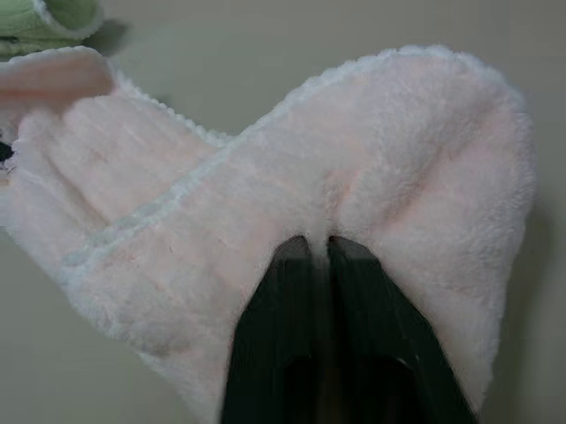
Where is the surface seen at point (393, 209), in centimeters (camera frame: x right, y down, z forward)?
(3.1, -0.1, 9.5)

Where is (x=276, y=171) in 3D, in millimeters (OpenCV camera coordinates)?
(-1, -12, 108)

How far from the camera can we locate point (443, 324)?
8.2 cm

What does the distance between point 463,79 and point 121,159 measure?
14.5 cm

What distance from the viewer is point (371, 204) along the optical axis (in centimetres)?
9.5

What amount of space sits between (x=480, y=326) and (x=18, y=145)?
8.28 inches

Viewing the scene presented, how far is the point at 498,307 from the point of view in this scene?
8.6 centimetres

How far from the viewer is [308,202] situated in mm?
100

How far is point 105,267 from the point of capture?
9.8 cm

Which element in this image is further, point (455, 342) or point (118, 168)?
point (118, 168)

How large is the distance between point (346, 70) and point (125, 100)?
0.14 meters

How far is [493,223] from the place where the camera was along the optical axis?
0.09m

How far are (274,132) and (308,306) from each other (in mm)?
65

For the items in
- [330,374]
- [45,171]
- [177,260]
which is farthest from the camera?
[45,171]

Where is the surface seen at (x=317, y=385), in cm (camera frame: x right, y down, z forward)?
(0.7, 3.1, 6.2)

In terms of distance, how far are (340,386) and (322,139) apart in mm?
69

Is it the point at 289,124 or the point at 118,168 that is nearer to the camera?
the point at 289,124

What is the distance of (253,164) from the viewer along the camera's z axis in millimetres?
111

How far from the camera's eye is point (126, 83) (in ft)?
0.72

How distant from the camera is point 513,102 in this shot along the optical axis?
0.330ft

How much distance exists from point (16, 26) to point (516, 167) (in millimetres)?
377

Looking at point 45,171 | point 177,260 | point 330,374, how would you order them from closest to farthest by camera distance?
1. point 330,374
2. point 177,260
3. point 45,171

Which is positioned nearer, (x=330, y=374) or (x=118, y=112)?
(x=330, y=374)
